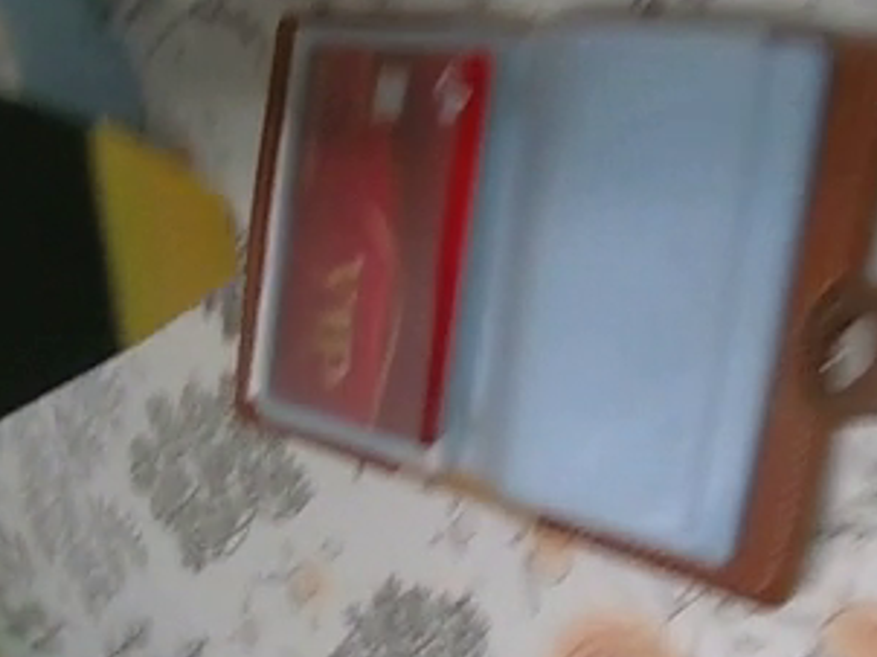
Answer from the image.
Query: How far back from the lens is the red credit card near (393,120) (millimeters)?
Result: 251 mm
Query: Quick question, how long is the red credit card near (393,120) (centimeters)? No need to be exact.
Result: 8 cm
